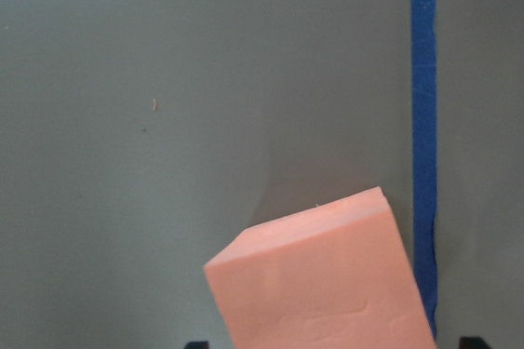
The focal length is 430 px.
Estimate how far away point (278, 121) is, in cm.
18.7
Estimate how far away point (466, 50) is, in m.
0.175
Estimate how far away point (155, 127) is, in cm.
19.2
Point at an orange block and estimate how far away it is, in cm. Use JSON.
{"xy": [317, 296], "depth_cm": 13.3}
